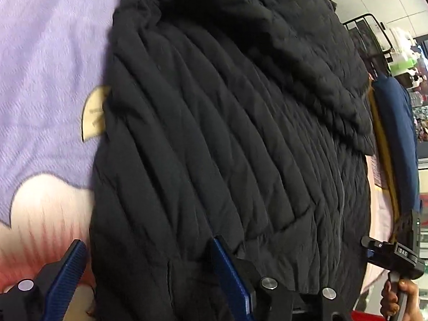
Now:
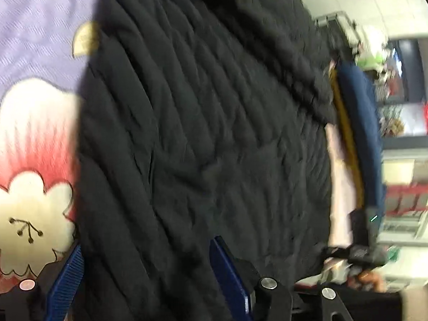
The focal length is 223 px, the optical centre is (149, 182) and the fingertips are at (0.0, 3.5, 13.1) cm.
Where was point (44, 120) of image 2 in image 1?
[58, 221]
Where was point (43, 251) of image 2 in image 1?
out of view
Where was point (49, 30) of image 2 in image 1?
[51, 107]
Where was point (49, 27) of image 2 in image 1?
[52, 104]
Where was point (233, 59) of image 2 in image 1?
[272, 115]
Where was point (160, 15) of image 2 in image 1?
[180, 72]
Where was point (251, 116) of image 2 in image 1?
[288, 186]
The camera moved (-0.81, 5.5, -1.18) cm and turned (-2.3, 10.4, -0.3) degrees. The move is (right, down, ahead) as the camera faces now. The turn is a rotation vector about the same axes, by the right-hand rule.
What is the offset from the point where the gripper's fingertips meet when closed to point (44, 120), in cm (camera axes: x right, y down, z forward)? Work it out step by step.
In image 1: (58, 221)
Lens distortion: too large to triangulate
Depth ≈ 11.4 cm
Right of the camera ≈ -6.1 cm
Down from the camera ≈ -3.6 cm
From the fingertips = (right, down, depth) - fingertips = (-6.1, -3.6, 11.4) - (0.0, 3.5, 13.1) = (-6.1, -7.1, -1.7) cm
Is that point where the fingertips would close? no
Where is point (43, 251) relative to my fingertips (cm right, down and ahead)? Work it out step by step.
In image 1: out of view, so can't triangulate
Depth ≈ 11.4 cm
Right of the camera ≈ -6.1 cm
Down from the camera ≈ 4.0 cm
From the fingertips = (right, down, depth) - fingertips = (-6.1, 4.0, 11.4) - (0.0, 3.5, 13.1) = (-6.1, 0.5, -1.7) cm
Is that point where the fingertips would close? no
